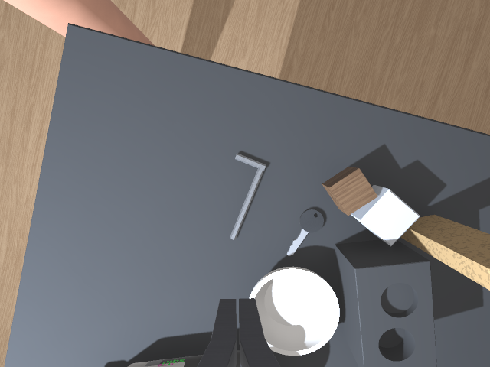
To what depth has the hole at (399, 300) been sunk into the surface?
Roughly 6 millimeters.
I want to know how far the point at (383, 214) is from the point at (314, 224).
Roughly 64 millimeters.
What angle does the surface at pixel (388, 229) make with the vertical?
Roughly 90 deg.
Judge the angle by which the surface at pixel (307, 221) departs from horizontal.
Roughly 0 deg.
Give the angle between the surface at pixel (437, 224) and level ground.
Roughly 90 deg.
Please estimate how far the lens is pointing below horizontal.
Roughly 83 deg.
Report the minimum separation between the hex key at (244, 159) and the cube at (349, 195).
Roughly 58 millimeters.
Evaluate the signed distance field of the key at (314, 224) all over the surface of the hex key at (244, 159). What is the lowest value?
Roughly 51 millimeters.
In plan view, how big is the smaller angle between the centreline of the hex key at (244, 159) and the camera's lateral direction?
Roughly 68 deg.
